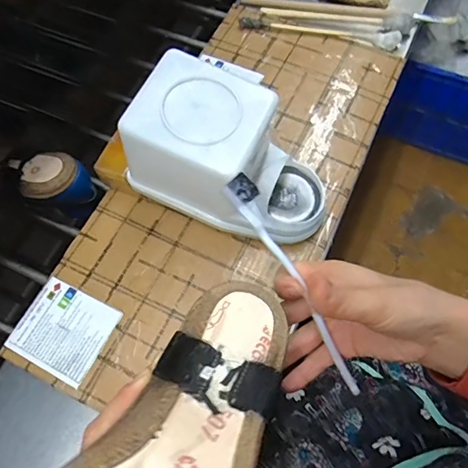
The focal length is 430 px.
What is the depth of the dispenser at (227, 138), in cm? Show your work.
Edges: (120, 117), (325, 210)
Actual span ≈ 20.8 cm
Span in pixels = sqrt((325 - 120)^2 + (210 - 117)^2) = 225 px
Distance = focal length * actual span / span in pixels = 430 * 20.8 / 225 = 39.8 cm
